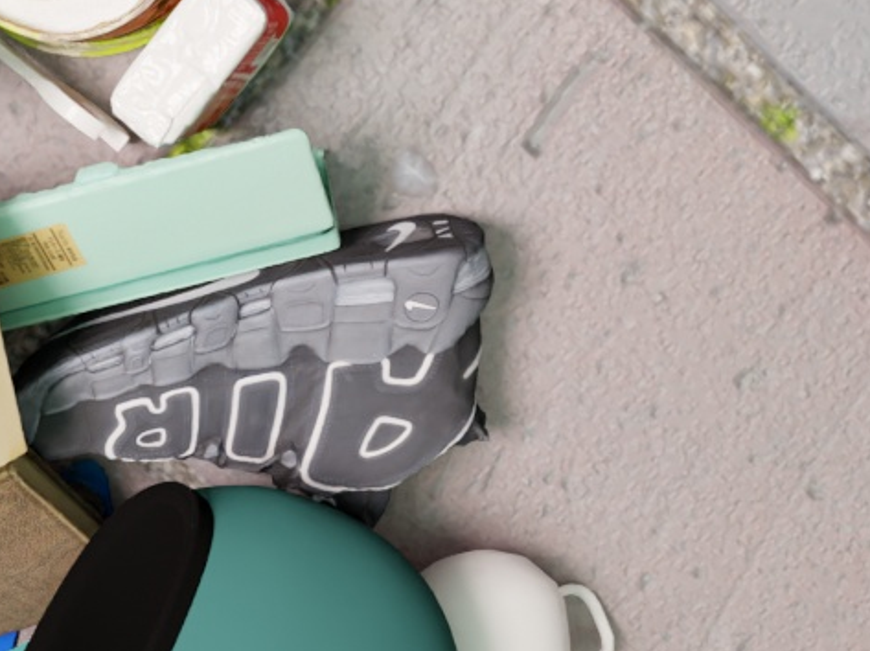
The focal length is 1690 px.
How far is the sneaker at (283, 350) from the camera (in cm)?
82.8
